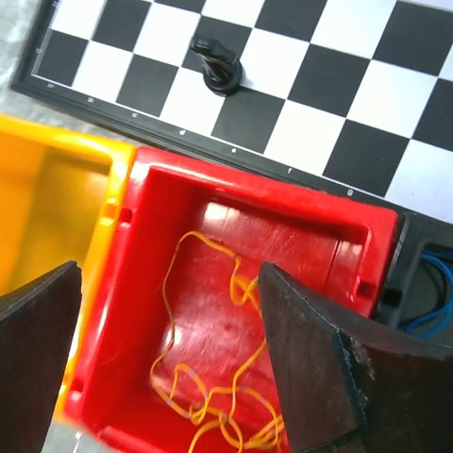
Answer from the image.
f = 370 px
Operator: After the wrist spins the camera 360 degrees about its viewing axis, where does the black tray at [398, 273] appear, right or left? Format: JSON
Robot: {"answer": "right"}
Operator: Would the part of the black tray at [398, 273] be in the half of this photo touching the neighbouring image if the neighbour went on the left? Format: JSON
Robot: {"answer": "no"}
